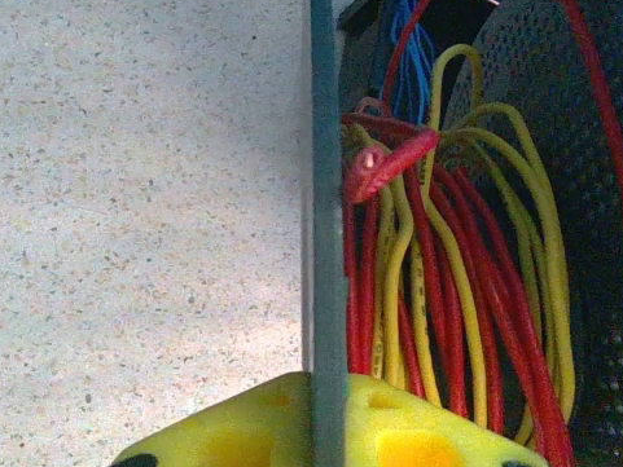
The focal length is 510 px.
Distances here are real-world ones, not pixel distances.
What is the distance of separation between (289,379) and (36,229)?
27.8cm

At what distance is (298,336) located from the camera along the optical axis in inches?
14.78

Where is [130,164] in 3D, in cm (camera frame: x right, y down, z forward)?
(-12.0, -4.6, 33.5)

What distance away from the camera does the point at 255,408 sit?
7.7cm

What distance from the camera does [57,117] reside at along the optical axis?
31.9cm

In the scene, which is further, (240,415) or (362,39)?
(362,39)

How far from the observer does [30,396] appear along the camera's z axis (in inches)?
11.87

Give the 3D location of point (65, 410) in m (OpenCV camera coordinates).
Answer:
(-0.149, 0.107, 0.309)

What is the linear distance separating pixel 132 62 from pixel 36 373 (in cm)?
20.8

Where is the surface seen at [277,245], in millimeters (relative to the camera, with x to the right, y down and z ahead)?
(-25, 8, 375)

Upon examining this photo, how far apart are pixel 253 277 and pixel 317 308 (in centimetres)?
30.8

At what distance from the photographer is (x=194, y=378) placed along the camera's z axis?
0.342 m

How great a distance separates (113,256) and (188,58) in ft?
0.487

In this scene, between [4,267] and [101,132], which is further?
[101,132]

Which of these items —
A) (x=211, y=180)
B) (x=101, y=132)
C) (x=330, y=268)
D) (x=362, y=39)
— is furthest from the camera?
(x=362, y=39)

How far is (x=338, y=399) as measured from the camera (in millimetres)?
59

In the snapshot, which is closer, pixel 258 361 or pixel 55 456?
pixel 55 456

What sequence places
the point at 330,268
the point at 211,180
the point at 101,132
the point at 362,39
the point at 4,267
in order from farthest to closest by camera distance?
the point at 362,39, the point at 211,180, the point at 101,132, the point at 4,267, the point at 330,268

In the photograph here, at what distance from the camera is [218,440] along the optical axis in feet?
0.233

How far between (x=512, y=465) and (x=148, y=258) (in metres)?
0.304

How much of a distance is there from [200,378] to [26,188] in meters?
0.164

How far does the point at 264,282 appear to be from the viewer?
1.208 feet

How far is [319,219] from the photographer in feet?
0.203
